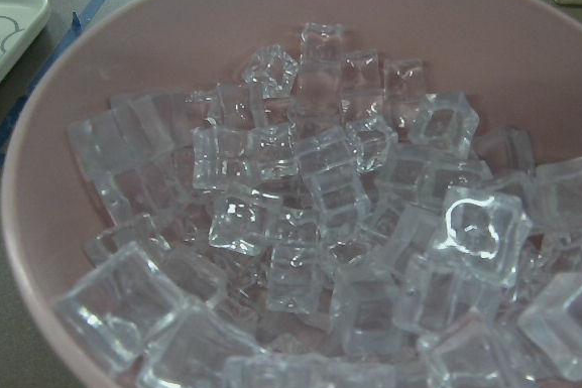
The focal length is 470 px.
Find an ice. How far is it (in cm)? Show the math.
Position in the image: (124, 302)
Edges: (89, 272), (151, 338)
Span in the image = √((151 - 89)² + (338 - 272)²) = 91 px
Physical span ≈ 2.5 cm
Distance from the camera = focal length × physical span / span in the image = 470 × 2.5 / 91 = 12.9 cm
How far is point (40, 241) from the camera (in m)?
0.127
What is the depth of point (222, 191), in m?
0.197
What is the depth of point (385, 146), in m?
0.207
